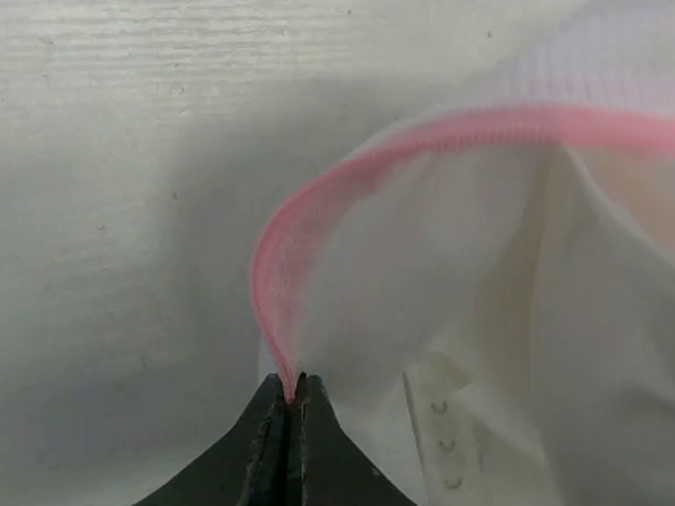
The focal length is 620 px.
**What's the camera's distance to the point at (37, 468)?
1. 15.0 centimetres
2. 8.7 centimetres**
1. 15.0 centimetres

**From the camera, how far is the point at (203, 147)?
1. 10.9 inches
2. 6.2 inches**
2. 6.2 inches

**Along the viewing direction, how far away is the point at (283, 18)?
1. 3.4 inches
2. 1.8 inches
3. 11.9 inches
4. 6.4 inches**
4. 6.4 inches

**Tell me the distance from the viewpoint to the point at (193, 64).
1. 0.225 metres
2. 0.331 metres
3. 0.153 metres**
3. 0.153 metres

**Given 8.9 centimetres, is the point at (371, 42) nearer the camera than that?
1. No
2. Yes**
1. No

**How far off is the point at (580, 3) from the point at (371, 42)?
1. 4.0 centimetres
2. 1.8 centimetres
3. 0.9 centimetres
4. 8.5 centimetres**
4. 8.5 centimetres

